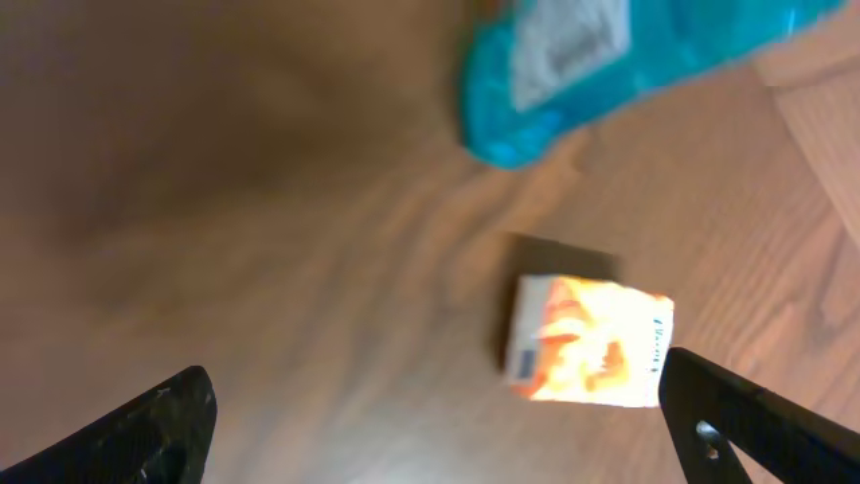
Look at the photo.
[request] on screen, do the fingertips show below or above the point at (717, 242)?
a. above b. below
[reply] b
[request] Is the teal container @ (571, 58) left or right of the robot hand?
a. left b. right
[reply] b
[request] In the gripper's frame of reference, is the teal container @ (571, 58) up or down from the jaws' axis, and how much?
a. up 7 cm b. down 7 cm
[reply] a
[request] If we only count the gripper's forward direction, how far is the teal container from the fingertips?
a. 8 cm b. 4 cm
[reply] a
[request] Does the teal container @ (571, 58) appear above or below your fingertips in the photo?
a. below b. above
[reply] b
